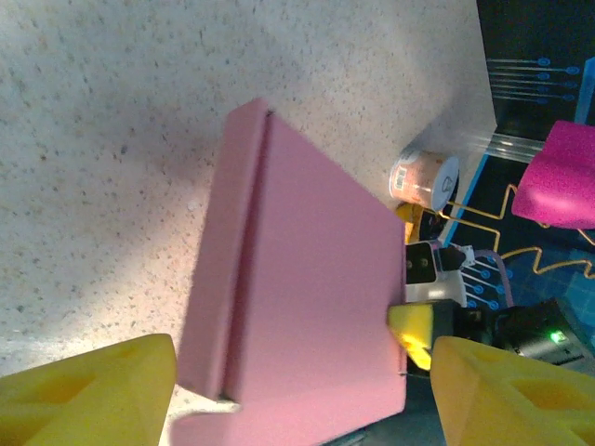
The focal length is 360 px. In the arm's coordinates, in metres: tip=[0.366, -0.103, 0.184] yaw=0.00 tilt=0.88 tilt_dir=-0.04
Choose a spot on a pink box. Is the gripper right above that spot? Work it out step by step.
Pink box: at (307, 307)
Spot straight below the gripper: (56, 187)
Error right in the picture ≈ 0.061 m
Error up in the picture ≈ -0.054 m
Picture right, in the arm's axes = (cos(yaw), sin(yaw)) = (cos(0.00), sin(0.00)) = (1.000, 0.000)
Picture up, in the arm's axes = (-sin(yaw), cos(yaw)) = (0.000, 1.000)
Move = error right × picture right + error up × picture up = 0.061 × (1.000, 0.000) + (-0.054) × (0.000, 1.000) = (0.061, -0.054) m
Goal = tip + move = (0.366, -0.103) + (0.061, -0.054) = (0.427, -0.157) m
Length of the move = √(0.061² + (-0.054)²) = 0.081 m
Lined up (within 0.02 m)? 0.081 ≥ 0.02, so no
